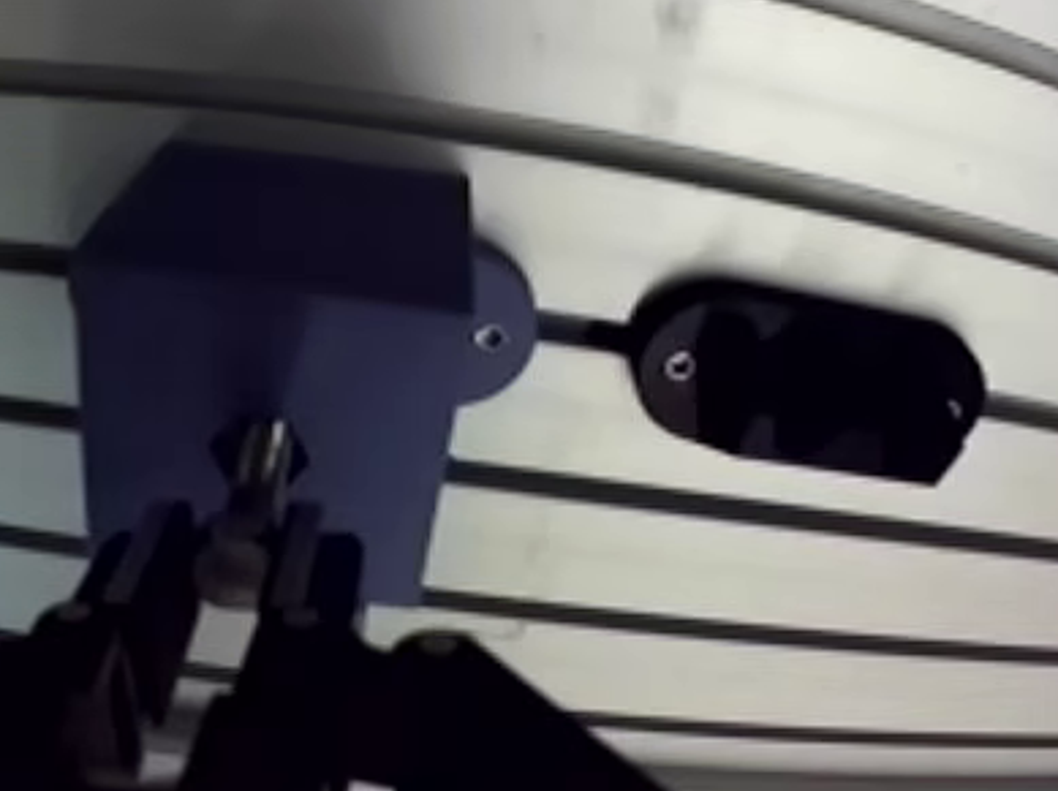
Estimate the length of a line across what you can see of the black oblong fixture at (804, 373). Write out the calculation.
Physical size ≈ 4.3 cm
Endpoints: (787, 460), (819, 297)
Apparent size = sqrt((819 - 787)^2 + (460 - 297)^2) = 166 px
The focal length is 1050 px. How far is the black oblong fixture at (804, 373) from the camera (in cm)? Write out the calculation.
Distance from the camera = focal length * physical size / apparent size = 1050 * 4.3 / 166 = 27.2 cm
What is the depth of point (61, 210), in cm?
25.0
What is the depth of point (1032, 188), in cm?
23.5
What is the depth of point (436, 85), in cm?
23.0
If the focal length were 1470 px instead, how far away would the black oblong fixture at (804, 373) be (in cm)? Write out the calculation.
Distance from the camera = focal length * physical size / apparent size = 1470 * 4.3 / 166 = 38.1 cm
